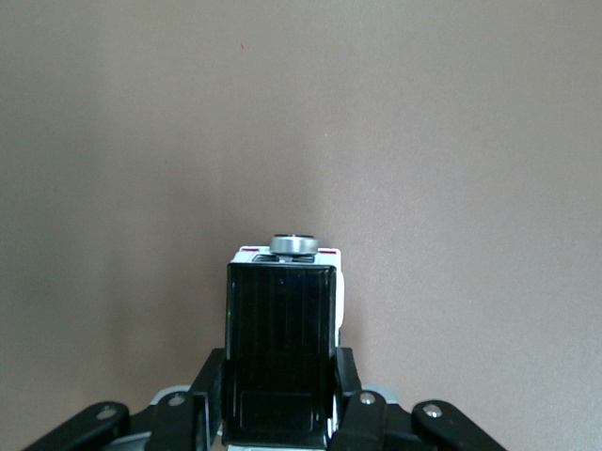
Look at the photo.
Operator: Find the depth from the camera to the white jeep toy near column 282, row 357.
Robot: 13.6 cm
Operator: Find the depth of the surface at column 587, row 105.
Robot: 18.3 cm
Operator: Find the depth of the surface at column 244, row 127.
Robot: 18.3 cm
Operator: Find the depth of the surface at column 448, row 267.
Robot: 18.0 cm
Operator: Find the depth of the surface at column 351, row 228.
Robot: 18.1 cm
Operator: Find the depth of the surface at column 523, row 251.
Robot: 18.0 cm
